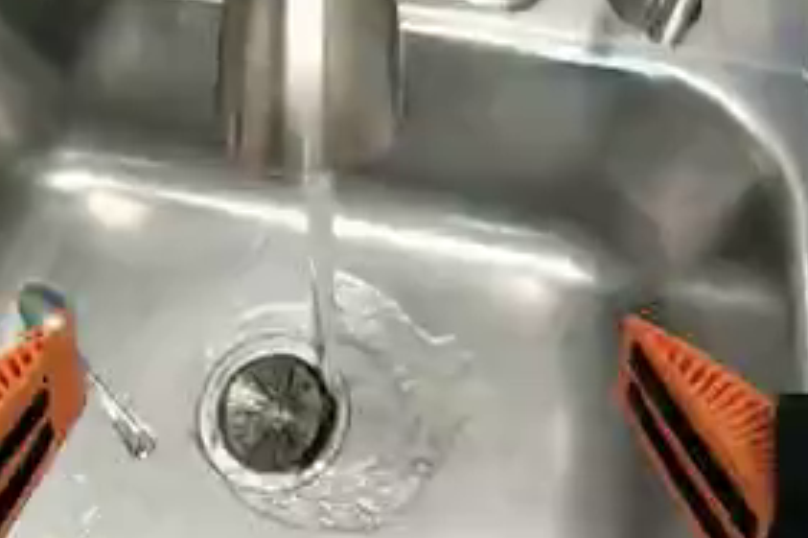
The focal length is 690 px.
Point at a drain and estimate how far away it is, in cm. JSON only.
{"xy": [271, 418], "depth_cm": 52.4}
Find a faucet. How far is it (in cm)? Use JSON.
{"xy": [309, 44], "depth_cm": 17.1}
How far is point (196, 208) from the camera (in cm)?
57.3
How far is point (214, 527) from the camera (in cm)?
49.4
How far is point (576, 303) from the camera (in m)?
0.531
